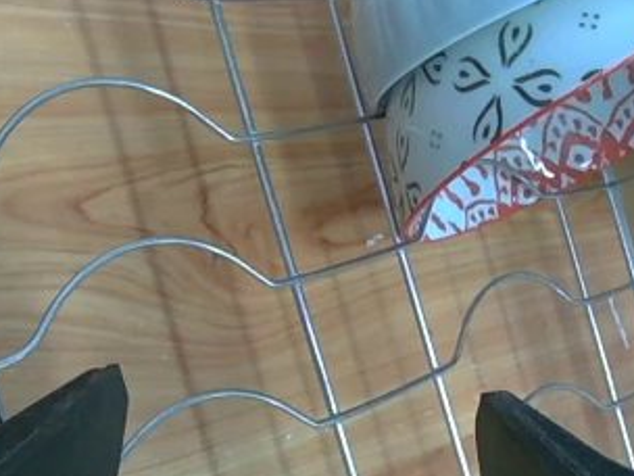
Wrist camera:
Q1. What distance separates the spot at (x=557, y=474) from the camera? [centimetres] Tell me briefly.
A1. The depth is 10.0 cm.

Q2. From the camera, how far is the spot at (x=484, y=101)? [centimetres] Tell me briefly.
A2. Close to 18.8 cm.

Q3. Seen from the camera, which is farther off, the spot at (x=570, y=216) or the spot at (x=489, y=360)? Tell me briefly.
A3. The farther one is the spot at (x=570, y=216).

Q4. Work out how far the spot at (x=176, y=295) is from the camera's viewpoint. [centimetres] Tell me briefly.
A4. 24.1 cm, roughly.

